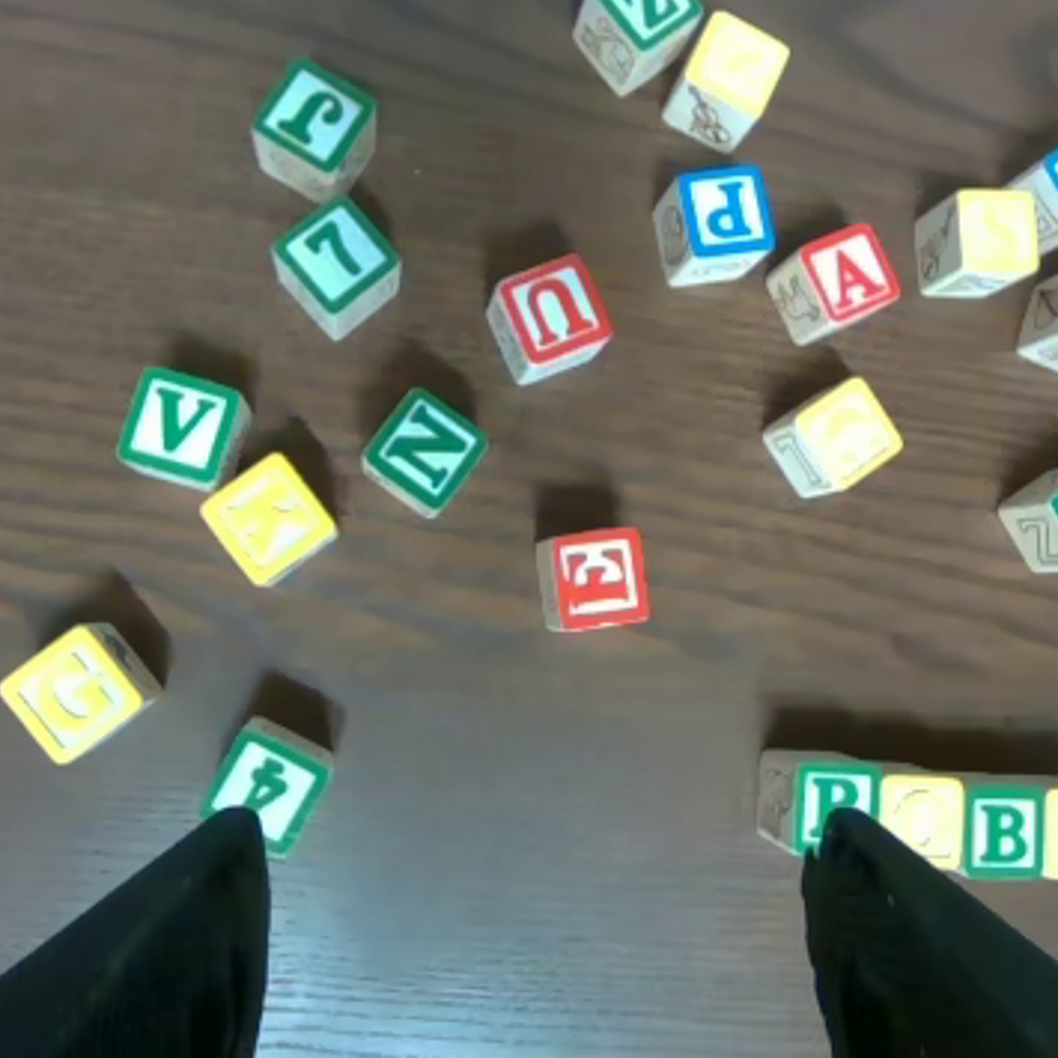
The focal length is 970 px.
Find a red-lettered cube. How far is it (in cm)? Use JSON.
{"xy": [546, 314], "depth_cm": 31.4}
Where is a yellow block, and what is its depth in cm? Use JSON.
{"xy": [269, 520], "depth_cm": 29.4}
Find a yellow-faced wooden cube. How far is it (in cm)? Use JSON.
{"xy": [84, 686], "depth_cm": 28.2}
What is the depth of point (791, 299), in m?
0.349
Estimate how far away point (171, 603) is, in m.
0.317
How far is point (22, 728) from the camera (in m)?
0.306
